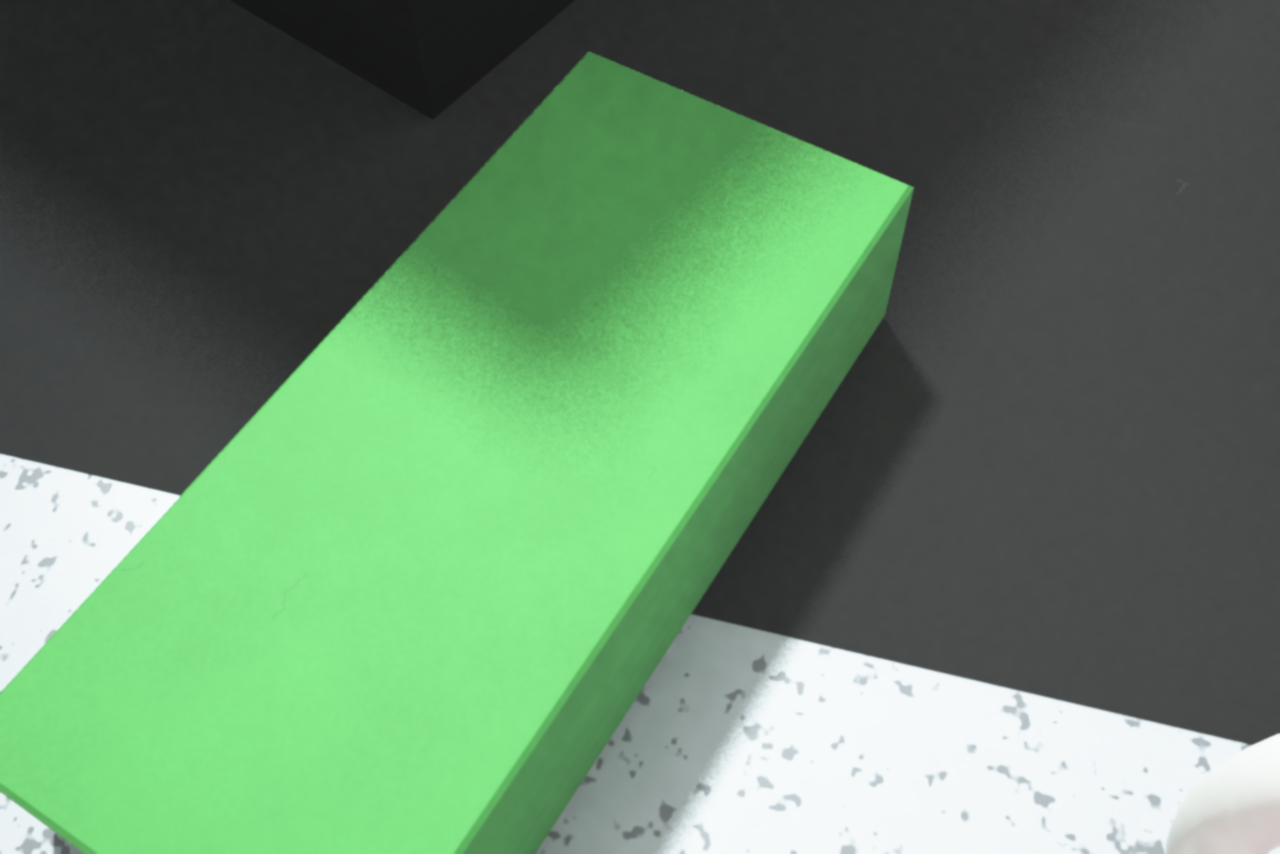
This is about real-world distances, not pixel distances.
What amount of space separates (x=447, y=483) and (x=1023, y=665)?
9.9 centimetres

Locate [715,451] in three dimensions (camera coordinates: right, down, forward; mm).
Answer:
(11, 4, 198)

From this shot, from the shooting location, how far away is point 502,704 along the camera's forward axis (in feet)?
0.58

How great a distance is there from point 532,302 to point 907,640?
0.273 feet

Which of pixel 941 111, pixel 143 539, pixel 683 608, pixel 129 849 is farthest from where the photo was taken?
pixel 941 111

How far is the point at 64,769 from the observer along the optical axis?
0.569 ft

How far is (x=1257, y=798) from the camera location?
13.4 cm

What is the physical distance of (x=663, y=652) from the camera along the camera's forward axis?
0.715 feet

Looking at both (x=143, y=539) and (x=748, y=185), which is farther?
(x=748, y=185)

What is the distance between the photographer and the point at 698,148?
23.2 centimetres

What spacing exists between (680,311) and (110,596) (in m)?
0.10

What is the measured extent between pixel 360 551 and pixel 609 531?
36 millimetres

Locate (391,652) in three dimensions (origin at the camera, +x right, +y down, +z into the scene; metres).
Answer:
(-0.034, 0.031, 0.181)

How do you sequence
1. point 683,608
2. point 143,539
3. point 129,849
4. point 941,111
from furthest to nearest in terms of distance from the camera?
point 941,111 > point 683,608 > point 143,539 > point 129,849

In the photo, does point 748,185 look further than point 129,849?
Yes

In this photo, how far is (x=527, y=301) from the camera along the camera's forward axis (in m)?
0.21

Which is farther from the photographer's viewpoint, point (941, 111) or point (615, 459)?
point (941, 111)

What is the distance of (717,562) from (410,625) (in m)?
0.06

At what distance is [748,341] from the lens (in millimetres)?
209

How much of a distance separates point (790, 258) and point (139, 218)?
0.461ft

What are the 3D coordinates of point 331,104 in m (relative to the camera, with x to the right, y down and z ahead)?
(-0.068, -0.071, 0.292)

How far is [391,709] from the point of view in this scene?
177 millimetres

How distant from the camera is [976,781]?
0.21m
